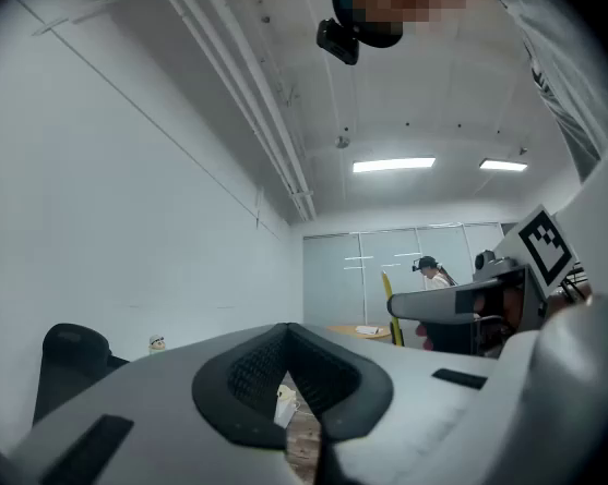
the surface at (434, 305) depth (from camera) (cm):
12
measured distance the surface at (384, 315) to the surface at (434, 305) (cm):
283
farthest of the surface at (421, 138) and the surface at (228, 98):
surface at (421, 138)
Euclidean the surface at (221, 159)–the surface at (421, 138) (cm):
321
